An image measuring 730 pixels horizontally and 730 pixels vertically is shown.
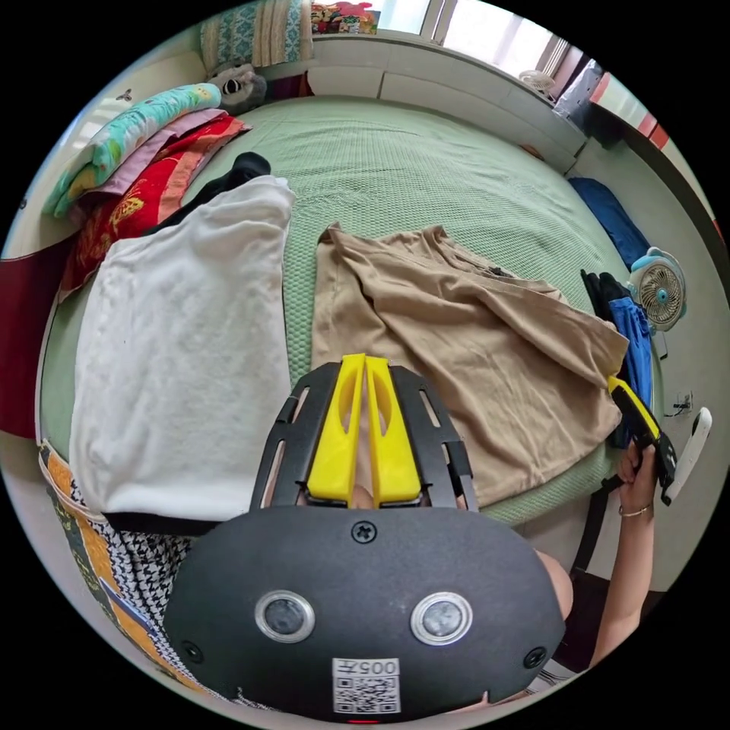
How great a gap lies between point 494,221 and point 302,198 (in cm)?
36.8

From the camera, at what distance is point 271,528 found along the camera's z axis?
45mm

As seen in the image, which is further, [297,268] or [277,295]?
[297,268]

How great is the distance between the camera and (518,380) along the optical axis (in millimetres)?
261

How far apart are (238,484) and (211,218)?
0.26m

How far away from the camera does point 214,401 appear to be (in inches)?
6.21

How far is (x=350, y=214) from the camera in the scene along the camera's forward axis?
0.914ft

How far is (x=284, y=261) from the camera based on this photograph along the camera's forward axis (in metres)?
0.25

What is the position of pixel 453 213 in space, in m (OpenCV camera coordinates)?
(0.156, -0.288, 0.311)

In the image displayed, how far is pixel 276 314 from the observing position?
0.16 metres

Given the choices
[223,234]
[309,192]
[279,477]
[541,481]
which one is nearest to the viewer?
[279,477]

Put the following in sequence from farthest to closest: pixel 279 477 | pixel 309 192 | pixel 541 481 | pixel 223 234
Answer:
1. pixel 309 192
2. pixel 541 481
3. pixel 223 234
4. pixel 279 477

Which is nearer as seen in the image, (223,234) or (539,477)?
(223,234)

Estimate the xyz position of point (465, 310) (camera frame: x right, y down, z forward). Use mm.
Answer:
(123, -75, 248)

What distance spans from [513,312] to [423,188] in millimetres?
296

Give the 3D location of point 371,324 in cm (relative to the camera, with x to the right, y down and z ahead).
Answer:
(0.3, -5.2, 23.9)

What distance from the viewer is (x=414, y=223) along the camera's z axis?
0.29 meters

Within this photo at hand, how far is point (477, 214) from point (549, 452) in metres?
0.44

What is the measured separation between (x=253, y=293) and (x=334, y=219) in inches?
8.25

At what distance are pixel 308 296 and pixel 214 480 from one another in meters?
0.22

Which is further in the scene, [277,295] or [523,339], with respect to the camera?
[523,339]

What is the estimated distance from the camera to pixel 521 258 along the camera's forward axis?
0.31m

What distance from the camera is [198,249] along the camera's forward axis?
14.8cm
